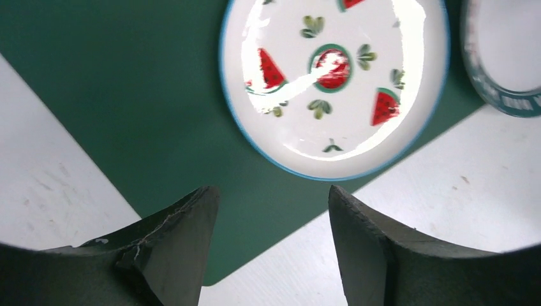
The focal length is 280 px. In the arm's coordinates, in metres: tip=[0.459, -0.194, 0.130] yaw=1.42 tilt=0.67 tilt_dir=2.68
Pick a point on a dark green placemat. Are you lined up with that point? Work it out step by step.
Dark green placemat: pixel (113, 58)
Spot straight below the gripper: (245, 146)
Error right in the picture ≈ -0.101 m
Error up in the picture ≈ 0.075 m
Picture right, in the arm's axes = (cos(yaw), sin(yaw)) = (cos(1.42), sin(1.42)) = (0.150, 0.989)
Picture up, in the arm's axes = (-sin(yaw), cos(yaw)) = (-0.989, 0.150)
Move = error right · picture right + error up · picture up = -0.101 · (0.150, 0.989) + 0.075 · (-0.989, 0.150) = (-0.089, -0.089) m
New position = tip + move = (0.459, -0.194) + (-0.089, -0.089) = (0.370, -0.283) m
Length of the move = √((-0.089)² + (-0.089)²) = 0.126 m
Lined up (within 0.02 m)? 0.126 ≥ 0.02, so no
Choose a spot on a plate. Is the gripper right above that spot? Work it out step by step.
Plate: pixel (333, 65)
Spot straight below the gripper: (245, 146)
Error right in the picture ≈ 0.078 m
Error up in the picture ≈ 0.072 m
Picture right, in the arm's axes = (cos(yaw), sin(yaw)) = (cos(1.42), sin(1.42)) = (0.150, 0.989)
Picture up, in the arm's axes = (-sin(yaw), cos(yaw)) = (-0.989, 0.150)
Move = error right · picture right + error up · picture up = 0.078 · (0.150, 0.989) + 0.072 · (-0.989, 0.150) = (-0.060, 0.088) m
New position = tip + move = (0.459, -0.194) + (-0.060, 0.088) = (0.399, -0.106) m
Length of the move = √((-0.060)² + 0.088²) = 0.107 m
Lined up (within 0.02 m)? 0.107 ≥ 0.02, so no
